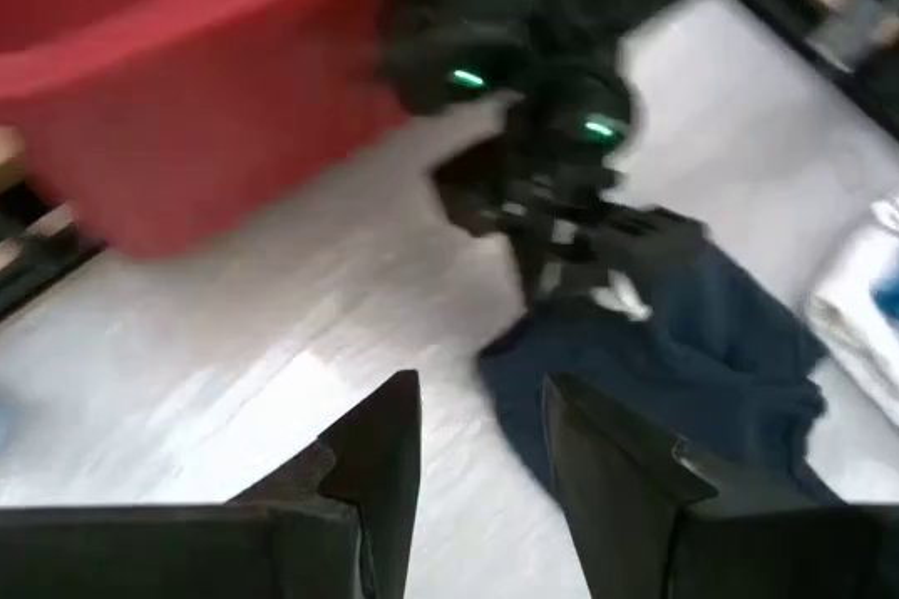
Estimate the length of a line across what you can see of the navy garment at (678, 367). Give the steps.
Actual size: about 27.2 cm
Endpoints: (479, 357), (805, 375)
Size in the image = sqrt((805 - 479)^2 + (375 - 357)^2) = 326 px
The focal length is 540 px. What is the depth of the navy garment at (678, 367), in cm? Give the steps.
Distance = focal length * actual size / size in the image = 540 * 27.2 / 326 = 45.1 cm
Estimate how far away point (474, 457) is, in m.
0.40
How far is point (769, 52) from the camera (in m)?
0.62
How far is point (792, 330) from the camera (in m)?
0.45
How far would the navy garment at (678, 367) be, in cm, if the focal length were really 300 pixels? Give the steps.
Distance = focal length * actual size / size in the image = 300 * 27.2 / 326 = 25.0 cm
